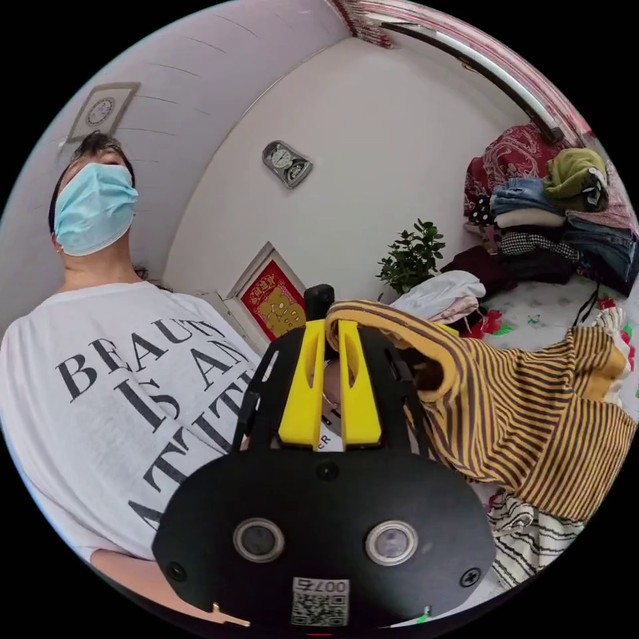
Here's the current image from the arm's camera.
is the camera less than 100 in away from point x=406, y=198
yes

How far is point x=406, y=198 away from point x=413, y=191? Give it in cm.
about 10.5 cm

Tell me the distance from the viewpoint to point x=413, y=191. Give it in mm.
about 1405 mm

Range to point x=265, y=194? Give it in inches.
about 76.0 in

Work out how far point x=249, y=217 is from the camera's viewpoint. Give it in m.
about 2.122 m

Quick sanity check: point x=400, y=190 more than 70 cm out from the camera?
yes

